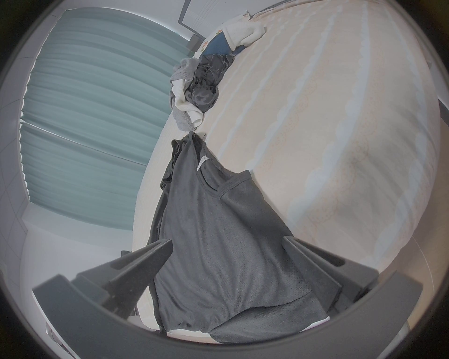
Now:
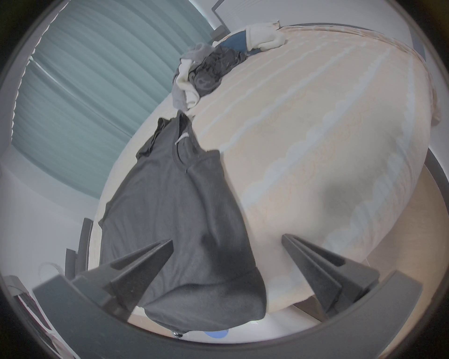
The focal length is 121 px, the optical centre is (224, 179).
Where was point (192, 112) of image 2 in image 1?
[201, 130]
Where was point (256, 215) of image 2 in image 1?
[308, 232]
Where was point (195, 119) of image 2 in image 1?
[208, 138]
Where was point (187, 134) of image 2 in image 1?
[206, 157]
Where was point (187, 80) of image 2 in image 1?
[185, 101]
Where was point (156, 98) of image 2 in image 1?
[158, 123]
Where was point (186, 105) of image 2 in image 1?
[193, 124]
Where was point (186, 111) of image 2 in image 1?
[195, 131]
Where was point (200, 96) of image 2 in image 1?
[204, 112]
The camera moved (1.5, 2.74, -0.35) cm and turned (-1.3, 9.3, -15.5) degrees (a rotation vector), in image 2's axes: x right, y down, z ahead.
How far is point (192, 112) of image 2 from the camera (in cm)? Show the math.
Same point in image 1: (201, 130)
Lens distortion: too large to triangulate
Depth by eye ≈ 29.2 cm
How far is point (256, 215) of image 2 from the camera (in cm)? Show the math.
Same point in image 1: (308, 232)
Lens distortion: too large to triangulate
Depth by eye ≈ 9.9 cm
